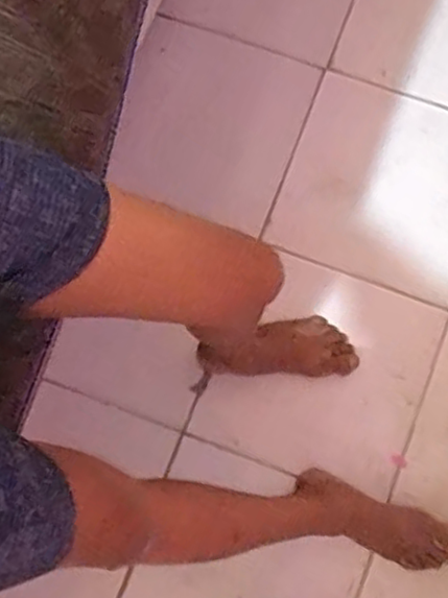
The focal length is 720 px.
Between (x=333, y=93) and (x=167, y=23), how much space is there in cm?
29.1

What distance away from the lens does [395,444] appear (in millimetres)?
1003

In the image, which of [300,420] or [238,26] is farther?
[238,26]

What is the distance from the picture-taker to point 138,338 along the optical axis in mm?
1026

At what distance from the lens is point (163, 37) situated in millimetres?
1165

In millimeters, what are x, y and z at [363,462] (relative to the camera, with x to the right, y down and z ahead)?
(195, 229, 997)

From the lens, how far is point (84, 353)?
1031 millimetres

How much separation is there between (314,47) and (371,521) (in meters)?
0.729

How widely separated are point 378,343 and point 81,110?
60.7cm

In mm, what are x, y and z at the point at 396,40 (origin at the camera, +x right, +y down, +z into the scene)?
(278, -416, 1166)

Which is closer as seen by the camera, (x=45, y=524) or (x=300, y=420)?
(x=45, y=524)

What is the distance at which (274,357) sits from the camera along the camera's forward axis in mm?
985

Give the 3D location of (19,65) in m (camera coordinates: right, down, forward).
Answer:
(-0.148, -0.169, 0.531)

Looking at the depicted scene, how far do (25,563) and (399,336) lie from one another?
25.98 inches

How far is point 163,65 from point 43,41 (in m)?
0.633

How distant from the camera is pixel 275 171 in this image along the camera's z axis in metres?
1.110

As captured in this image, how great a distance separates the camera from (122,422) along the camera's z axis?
1.020 metres

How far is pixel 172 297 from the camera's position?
561 mm

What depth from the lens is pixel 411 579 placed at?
0.936 m

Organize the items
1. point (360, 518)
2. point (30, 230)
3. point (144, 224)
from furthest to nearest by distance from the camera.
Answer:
point (360, 518)
point (144, 224)
point (30, 230)

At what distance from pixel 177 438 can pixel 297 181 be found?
1.399 ft

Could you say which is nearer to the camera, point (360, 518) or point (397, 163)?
point (360, 518)

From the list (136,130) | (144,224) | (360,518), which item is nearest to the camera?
(144,224)
